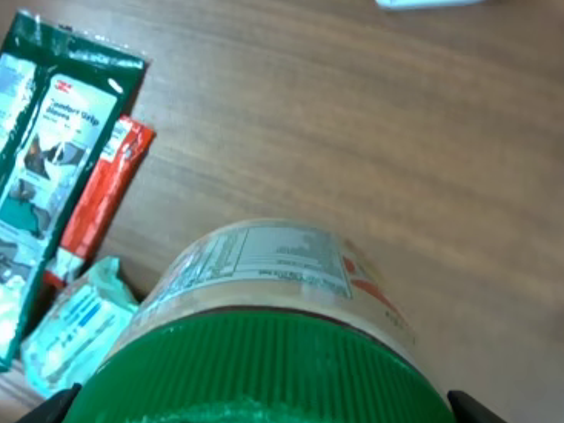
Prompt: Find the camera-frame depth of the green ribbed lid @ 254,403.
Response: approximately 6.0 centimeters

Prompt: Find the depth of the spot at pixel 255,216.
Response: approximately 39.5 centimeters

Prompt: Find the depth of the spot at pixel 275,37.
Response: approximately 40.8 centimeters

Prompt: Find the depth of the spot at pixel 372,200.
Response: approximately 38.4 centimeters

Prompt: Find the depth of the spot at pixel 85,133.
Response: approximately 40.7 centimeters

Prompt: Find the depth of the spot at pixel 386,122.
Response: approximately 38.8 centimeters

